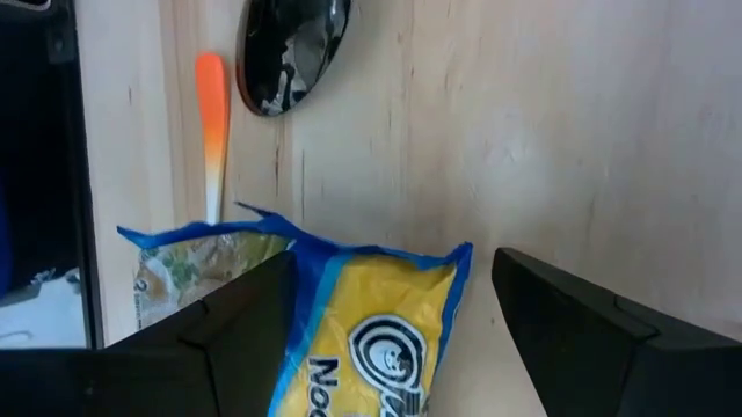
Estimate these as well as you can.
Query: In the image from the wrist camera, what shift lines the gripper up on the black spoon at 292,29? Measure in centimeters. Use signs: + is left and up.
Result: [+3, +7]
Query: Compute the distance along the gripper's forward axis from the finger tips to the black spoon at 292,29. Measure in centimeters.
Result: 3
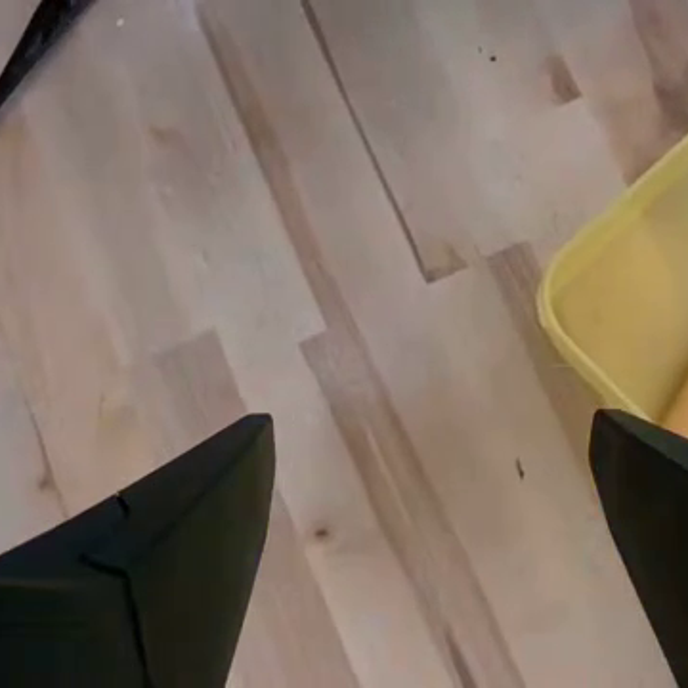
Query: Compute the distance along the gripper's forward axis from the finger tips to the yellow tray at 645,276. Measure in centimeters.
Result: 14
